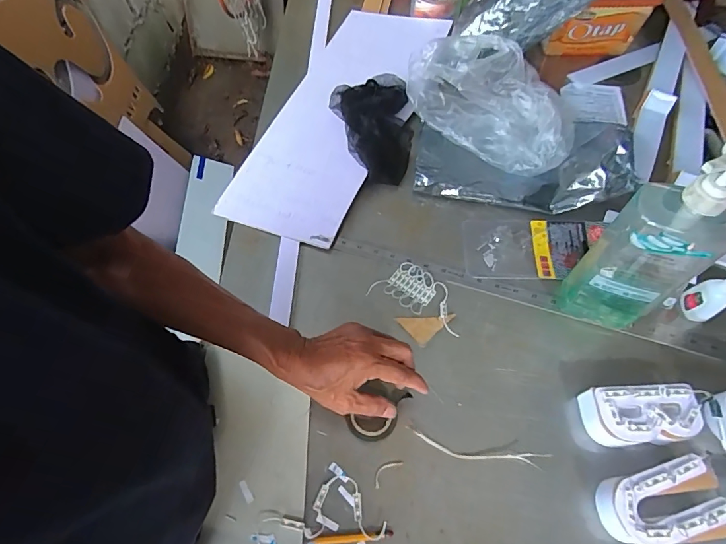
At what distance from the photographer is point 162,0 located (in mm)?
1726

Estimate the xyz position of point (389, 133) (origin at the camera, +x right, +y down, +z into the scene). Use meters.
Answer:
(0.043, -0.227, 0.710)

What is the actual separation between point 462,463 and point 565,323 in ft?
0.773

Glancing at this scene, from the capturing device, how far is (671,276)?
0.445 meters

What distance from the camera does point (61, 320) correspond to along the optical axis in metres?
0.285

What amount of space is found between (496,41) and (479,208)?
27.2 centimetres

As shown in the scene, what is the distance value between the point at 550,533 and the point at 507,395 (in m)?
0.148

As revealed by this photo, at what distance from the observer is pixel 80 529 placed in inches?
10.34

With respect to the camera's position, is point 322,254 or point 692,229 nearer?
point 692,229

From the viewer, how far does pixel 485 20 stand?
2.416 feet

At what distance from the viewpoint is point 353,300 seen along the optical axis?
0.597 m

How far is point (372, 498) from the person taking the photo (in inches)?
18.89

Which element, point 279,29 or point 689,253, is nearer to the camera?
point 689,253

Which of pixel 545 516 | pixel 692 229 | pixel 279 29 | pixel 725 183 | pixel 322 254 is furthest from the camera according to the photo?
pixel 279 29

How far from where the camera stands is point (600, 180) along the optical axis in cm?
62.7

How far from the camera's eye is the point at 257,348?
17.42 inches

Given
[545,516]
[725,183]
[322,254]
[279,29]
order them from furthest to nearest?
[279,29] > [322,254] > [545,516] > [725,183]

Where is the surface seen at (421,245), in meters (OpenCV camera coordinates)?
(0.087, -0.038, 0.638)

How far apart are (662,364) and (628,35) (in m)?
0.624

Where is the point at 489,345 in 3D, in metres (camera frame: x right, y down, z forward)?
(0.165, 0.096, 0.563)

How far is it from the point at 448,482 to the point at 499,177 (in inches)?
17.52

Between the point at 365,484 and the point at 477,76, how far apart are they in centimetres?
59.9
